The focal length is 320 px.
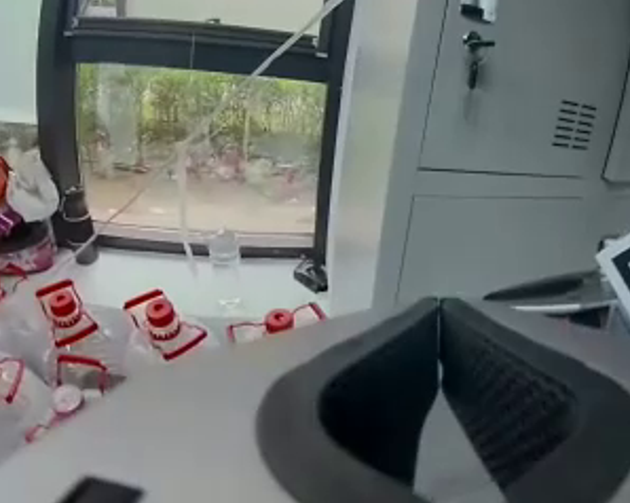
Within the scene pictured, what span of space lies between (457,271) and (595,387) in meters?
0.352

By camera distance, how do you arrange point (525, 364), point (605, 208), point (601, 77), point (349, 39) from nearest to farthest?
point (525, 364)
point (601, 77)
point (605, 208)
point (349, 39)

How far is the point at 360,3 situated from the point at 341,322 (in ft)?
2.393

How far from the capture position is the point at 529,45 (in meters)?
0.230

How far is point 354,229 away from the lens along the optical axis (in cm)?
50.9

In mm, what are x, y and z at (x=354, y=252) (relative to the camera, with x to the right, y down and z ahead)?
(58, 3, 502)

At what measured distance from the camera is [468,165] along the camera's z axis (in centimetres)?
30.7

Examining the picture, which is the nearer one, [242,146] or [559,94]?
[559,94]

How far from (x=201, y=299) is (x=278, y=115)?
59.7 centimetres

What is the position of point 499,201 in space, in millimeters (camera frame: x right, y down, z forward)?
(215, -49, 333)

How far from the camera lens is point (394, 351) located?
9.4 cm

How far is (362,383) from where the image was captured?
85 millimetres

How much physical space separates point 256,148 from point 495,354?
106.7 cm

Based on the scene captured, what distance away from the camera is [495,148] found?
296mm

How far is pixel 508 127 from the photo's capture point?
283 millimetres

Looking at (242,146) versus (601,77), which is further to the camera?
(242,146)

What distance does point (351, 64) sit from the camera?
65.3 cm

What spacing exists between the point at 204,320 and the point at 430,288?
27.46 inches

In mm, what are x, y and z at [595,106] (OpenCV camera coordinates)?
(343, -162, 264)

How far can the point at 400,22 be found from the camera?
26.5cm

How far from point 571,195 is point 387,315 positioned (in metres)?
0.396

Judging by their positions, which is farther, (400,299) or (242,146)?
(242,146)

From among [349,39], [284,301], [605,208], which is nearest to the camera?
[605,208]
